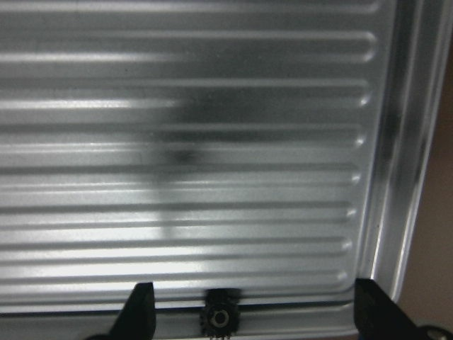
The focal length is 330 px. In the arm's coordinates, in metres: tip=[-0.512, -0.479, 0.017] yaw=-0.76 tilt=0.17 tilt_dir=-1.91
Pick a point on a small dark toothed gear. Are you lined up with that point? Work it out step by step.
Small dark toothed gear: pixel (216, 319)
Spot straight below the gripper: (247, 266)
Gap right in the image ≈ -0.018 m
Gap up in the image ≈ -0.025 m
Image right, in the arm's axes = (cos(yaw), sin(yaw)) = (cos(-0.76), sin(-0.76)) = (0.725, -0.689)
Image up, in the arm's axes = (-sin(yaw), cos(yaw)) = (0.689, 0.725)
Move = gap right × image right + gap up × image up = -0.018 × (0.725, -0.689) + (-0.025) × (0.689, 0.725) = (-0.030, -0.006) m
Goal = tip + move = (-0.512, -0.479) + (-0.030, -0.006) = (-0.542, -0.485) m
Length of the move = √((-0.030)² + (-0.006)²) = 0.031 m
Lined up (within 0.02 m)? 0.031 ≥ 0.02, so no
